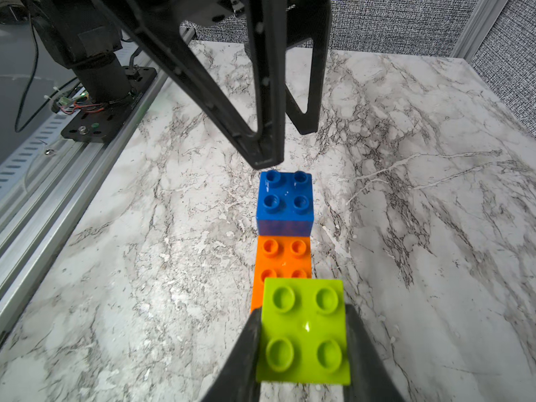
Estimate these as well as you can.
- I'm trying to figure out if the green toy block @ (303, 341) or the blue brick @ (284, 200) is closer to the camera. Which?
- Pretty sure it's the green toy block.
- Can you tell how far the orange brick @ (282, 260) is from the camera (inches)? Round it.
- Estimated at 5 inches.
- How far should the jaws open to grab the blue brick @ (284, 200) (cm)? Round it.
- The blue brick @ (284, 200): about 3 centimeters.
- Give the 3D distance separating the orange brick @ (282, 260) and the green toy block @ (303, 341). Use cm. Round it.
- It's about 4 centimeters.
